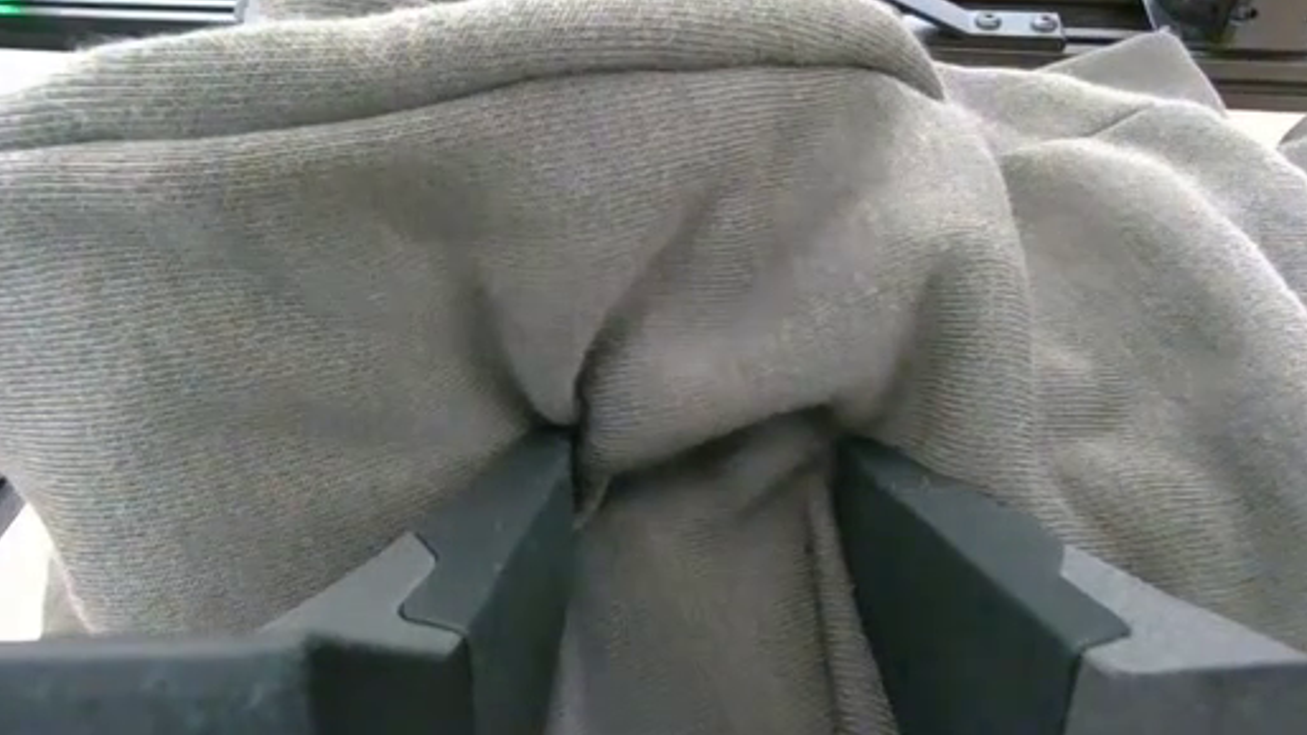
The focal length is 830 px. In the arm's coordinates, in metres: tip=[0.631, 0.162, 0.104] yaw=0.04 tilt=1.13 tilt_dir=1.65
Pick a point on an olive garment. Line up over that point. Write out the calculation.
Olive garment: pixel (692, 464)
Going straight down, the gripper lands at: (713, 469)
Gap right in the picture ≈ -0.003 m
Gap up in the picture ≈ -0.002 m
Picture right, in the arm's axes = (cos(yaw), sin(yaw)) = (cos(0.04), sin(0.04)) = (0.999, 0.040)
Picture up, in the arm's axes = (-sin(yaw), cos(yaw)) = (-0.040, 0.999)
Move = gap right × picture right + gap up × picture up = -0.003 × (0.999, 0.040) + (-0.002) × (-0.040, 0.999) = (-0.003, -0.002) m
Target = tip + move = (0.631, 0.162) + (-0.003, -0.002) = (0.628, 0.160) m
Length of the move = √((-0.003)² + (-0.002)²) = 0.004 m
Already lined up (within 0.02 m)? 0.004 < 0.02, so yes
